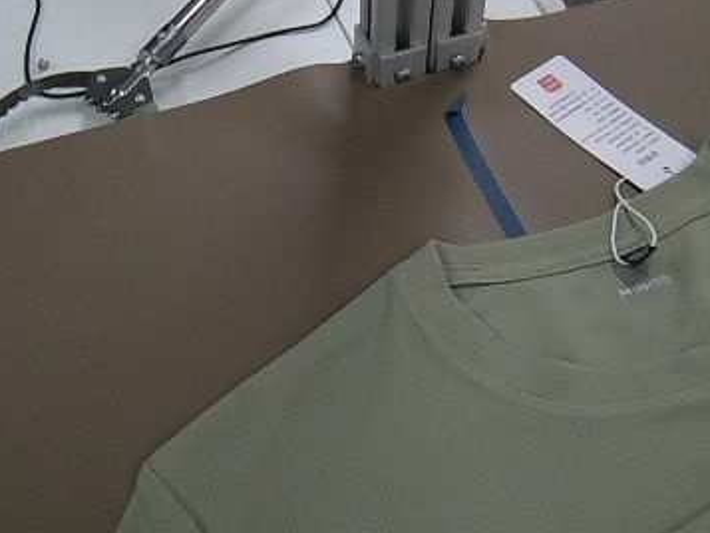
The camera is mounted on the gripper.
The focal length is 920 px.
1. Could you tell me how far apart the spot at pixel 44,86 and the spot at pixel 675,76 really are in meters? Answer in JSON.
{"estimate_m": 0.421}
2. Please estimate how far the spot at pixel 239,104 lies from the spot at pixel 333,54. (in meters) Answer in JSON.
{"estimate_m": 0.202}
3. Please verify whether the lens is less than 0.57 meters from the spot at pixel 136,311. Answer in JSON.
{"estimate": true}
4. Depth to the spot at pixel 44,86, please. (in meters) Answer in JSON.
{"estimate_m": 0.647}
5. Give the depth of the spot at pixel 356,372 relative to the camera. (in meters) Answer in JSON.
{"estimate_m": 0.410}
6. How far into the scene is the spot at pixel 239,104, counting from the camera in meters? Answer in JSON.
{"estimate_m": 0.507}
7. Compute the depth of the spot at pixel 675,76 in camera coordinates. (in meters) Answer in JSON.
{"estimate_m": 0.517}
